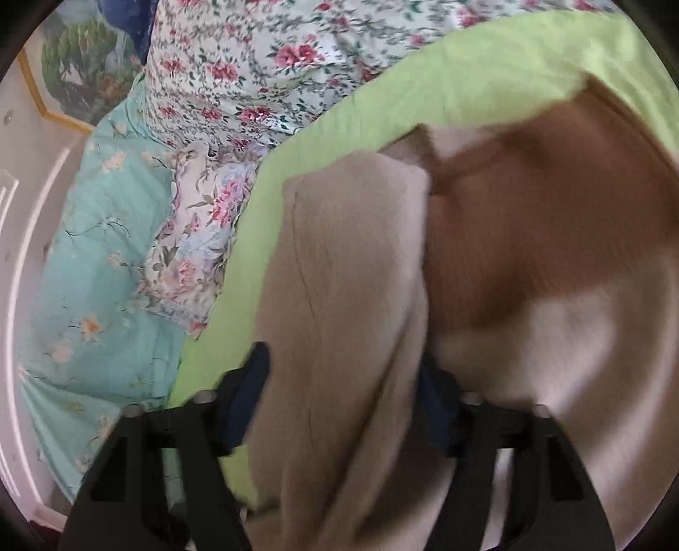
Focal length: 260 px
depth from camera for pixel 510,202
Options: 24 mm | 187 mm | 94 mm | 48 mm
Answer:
94 mm
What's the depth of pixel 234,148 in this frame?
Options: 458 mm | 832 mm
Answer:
458 mm
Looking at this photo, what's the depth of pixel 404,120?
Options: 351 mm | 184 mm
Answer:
184 mm
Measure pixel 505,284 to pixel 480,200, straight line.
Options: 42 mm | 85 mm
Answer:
42 mm
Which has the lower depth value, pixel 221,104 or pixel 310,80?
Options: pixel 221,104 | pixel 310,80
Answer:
pixel 310,80
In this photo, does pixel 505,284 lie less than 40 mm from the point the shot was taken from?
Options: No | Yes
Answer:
No
